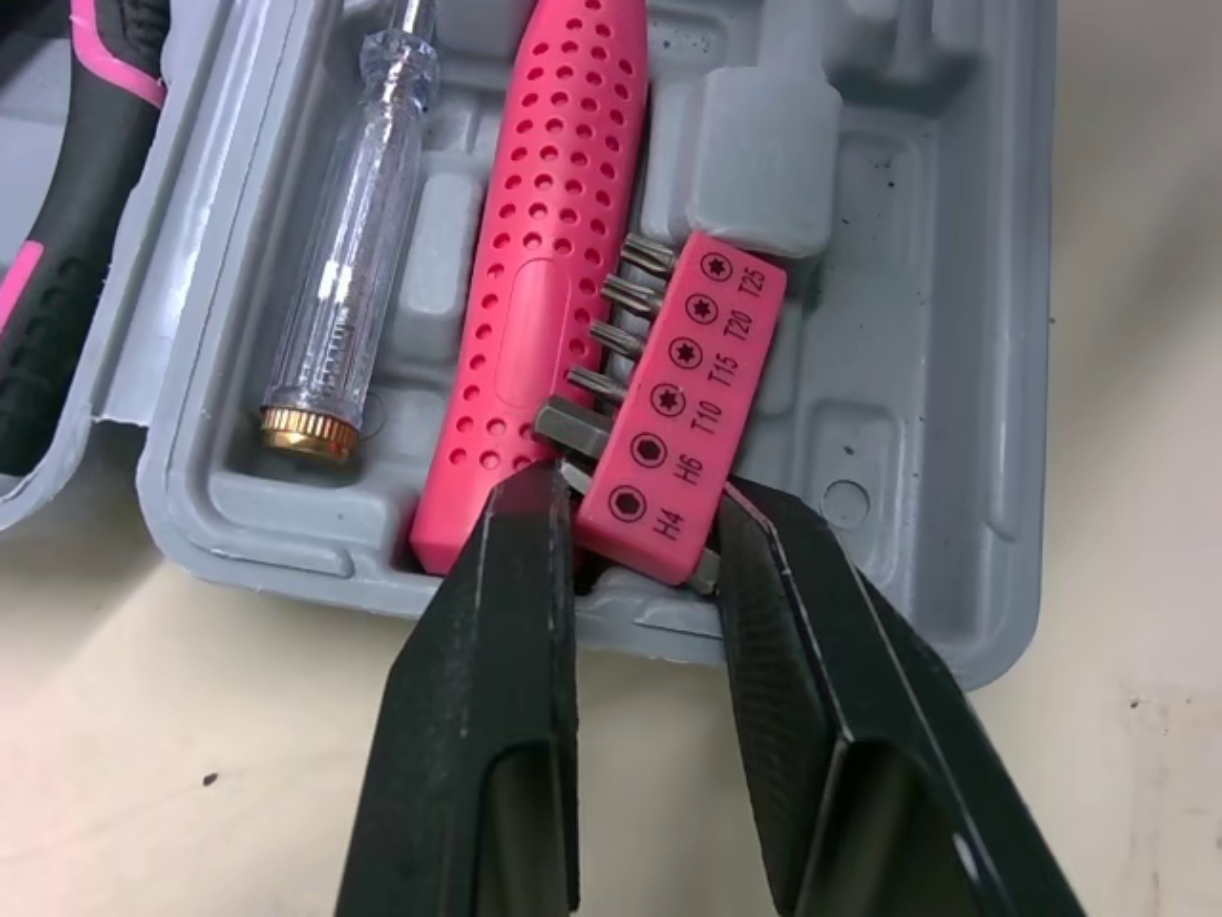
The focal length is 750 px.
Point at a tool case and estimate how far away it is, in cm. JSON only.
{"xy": [863, 142], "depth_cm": 12.7}
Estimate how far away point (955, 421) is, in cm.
11.5
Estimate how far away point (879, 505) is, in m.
0.114
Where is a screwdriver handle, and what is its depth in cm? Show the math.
Pixel: (558, 205)
Edges: (473, 272), (602, 301)
Span in pixels = √((602 - 473)² + (301 - 272)²) = 132 px
Actual span ≈ 2.0 cm
Depth = focal length · actual span / span in pixels = 750 · 2.0 / 132 = 11.4 cm
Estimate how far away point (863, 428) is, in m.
0.116
